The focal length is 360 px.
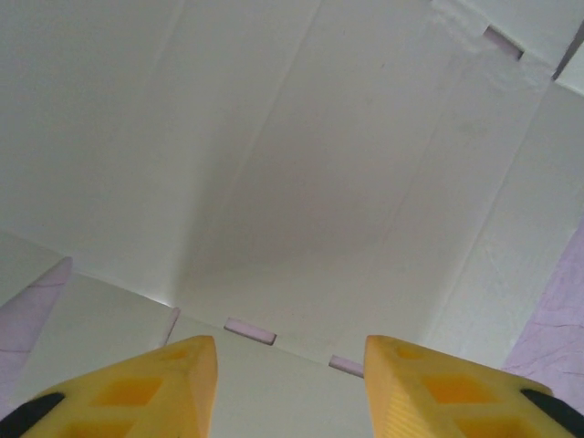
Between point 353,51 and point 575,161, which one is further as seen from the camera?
point 575,161

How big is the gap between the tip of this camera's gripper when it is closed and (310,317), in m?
0.049

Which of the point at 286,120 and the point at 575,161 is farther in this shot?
the point at 575,161

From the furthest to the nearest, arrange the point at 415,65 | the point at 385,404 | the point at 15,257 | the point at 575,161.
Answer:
the point at 575,161
the point at 415,65
the point at 15,257
the point at 385,404

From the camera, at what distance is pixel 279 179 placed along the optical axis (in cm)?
13.1

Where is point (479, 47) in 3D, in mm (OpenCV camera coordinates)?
(77, -69, 142)

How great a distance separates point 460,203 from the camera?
0.148m

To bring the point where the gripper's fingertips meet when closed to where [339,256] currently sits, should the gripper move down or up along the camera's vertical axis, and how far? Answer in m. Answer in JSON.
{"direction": "up", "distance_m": 0.021}

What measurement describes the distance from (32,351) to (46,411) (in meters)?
0.078

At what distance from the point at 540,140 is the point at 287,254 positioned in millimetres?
120

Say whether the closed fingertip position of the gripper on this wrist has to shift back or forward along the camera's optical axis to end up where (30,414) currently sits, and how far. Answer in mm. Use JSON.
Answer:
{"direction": "back", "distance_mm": 35}

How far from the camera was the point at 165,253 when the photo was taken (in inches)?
4.96

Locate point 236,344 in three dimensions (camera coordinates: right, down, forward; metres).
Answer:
(-0.019, 0.047, 0.135)

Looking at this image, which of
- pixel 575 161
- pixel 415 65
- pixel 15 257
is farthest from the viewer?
pixel 575 161

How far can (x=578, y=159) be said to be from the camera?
0.520 ft

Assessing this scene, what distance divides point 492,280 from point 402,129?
0.079 metres

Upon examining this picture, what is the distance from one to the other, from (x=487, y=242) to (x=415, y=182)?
4.4 centimetres

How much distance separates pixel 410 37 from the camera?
5.32 inches

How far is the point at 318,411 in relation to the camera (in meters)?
0.146

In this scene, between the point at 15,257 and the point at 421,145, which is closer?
the point at 15,257

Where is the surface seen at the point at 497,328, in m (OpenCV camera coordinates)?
(0.095, 0.049, 0.160)

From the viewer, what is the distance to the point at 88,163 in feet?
0.385

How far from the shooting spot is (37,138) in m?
0.113

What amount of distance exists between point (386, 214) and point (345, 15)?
0.247ft

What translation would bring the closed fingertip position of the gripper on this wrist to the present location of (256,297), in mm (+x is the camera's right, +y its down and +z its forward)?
(-12, -6, 42)

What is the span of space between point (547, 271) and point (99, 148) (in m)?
0.193

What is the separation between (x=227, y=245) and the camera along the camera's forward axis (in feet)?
0.427
